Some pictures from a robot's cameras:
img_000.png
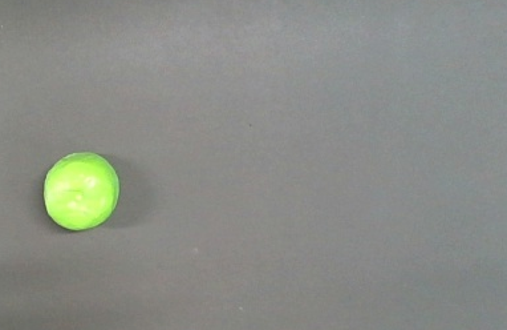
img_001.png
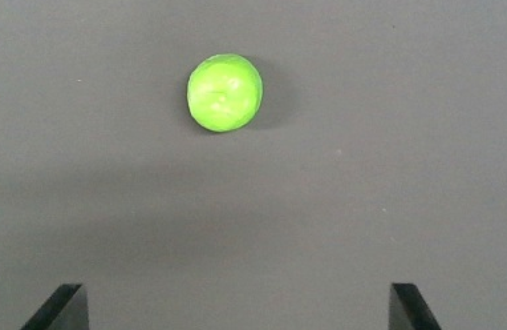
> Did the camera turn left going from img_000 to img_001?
Yes
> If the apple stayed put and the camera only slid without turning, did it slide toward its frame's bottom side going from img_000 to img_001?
Yes
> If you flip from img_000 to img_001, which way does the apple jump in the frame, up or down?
Up
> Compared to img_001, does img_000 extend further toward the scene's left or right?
Right
